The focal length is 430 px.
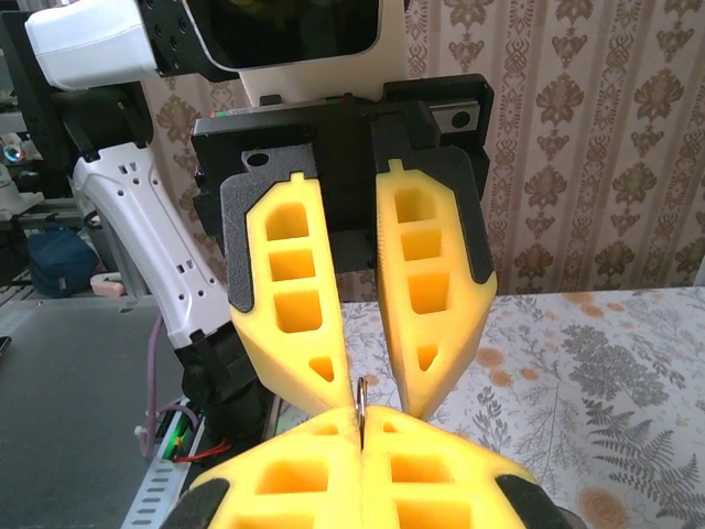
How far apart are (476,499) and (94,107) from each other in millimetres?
422

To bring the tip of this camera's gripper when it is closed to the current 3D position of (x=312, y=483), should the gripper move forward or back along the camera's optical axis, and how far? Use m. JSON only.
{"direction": "back", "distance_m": 0.020}

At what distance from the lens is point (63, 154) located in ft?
1.209

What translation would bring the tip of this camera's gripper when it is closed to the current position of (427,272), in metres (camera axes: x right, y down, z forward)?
(0.017, -0.033, 0.013)

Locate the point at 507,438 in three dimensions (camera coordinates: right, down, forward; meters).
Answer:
(0.165, 0.190, 0.467)

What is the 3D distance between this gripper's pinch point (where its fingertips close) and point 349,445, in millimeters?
21

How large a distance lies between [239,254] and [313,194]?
2.5 centimetres

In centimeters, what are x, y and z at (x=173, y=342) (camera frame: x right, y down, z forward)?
(-17.4, 7.4, 40.9)

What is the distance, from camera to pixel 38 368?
610mm

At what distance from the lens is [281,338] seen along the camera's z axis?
100mm

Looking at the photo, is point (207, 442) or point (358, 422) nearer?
point (358, 422)

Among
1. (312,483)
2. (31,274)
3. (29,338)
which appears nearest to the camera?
(312,483)

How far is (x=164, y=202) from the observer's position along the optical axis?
0.412 meters

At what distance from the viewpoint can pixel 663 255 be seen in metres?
0.750

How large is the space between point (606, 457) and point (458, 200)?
0.454m

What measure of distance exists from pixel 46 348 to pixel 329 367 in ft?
2.392

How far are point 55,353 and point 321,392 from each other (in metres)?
0.709

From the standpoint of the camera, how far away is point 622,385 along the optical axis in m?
0.521

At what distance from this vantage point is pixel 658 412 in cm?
48.4

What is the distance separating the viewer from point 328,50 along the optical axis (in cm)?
11.4

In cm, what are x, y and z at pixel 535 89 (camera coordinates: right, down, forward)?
(26.2, -25.3, 61.9)

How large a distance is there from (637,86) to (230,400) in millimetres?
689

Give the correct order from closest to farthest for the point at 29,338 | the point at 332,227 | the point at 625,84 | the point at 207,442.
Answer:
the point at 332,227 → the point at 207,442 → the point at 625,84 → the point at 29,338

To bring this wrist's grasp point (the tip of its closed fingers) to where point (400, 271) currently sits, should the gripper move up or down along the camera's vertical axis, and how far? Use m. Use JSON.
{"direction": "up", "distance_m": 0.034}

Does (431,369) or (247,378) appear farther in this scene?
(247,378)

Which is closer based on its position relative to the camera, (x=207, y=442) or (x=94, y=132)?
(x=94, y=132)

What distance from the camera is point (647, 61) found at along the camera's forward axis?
599mm
